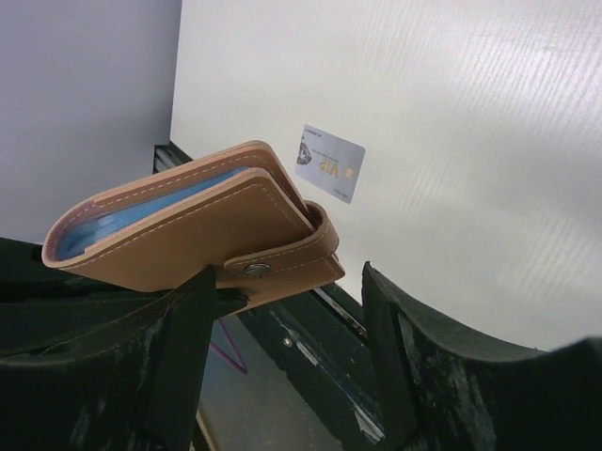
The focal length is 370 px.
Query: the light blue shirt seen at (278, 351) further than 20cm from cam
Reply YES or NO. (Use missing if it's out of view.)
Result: missing
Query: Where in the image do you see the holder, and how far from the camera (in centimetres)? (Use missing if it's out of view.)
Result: (188, 235), 11.3cm
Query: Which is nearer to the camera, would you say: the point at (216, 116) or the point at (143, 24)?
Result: point at (216, 116)
